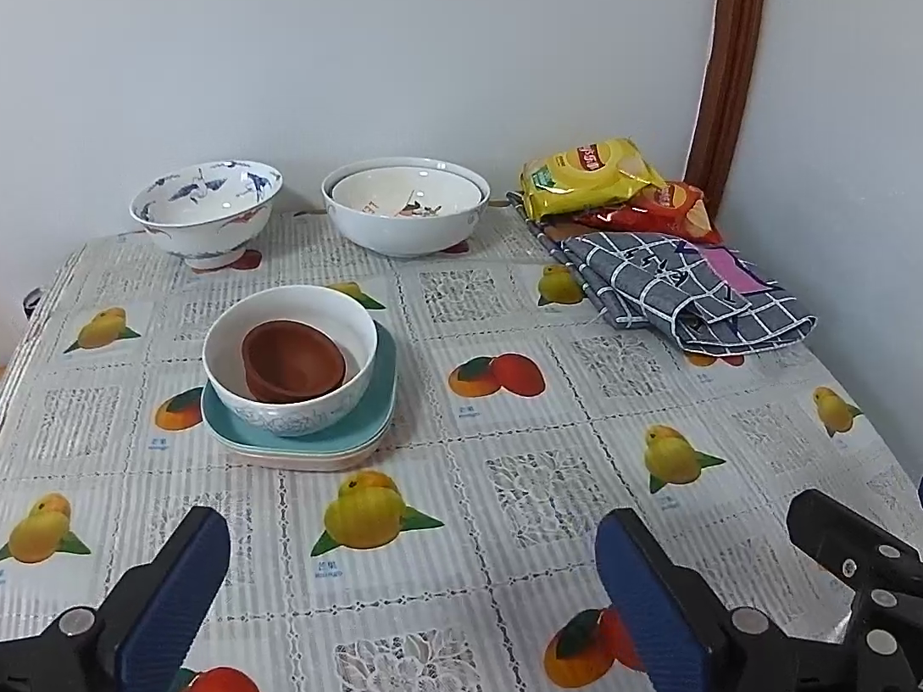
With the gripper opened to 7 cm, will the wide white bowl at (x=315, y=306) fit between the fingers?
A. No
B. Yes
A

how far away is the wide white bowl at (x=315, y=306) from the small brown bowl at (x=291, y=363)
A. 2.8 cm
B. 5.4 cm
B

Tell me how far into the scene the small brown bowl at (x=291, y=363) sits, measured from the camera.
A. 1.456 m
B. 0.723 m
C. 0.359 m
C

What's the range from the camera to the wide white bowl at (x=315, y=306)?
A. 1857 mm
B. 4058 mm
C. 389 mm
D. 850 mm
C

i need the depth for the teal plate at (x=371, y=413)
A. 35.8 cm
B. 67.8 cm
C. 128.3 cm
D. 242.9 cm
A

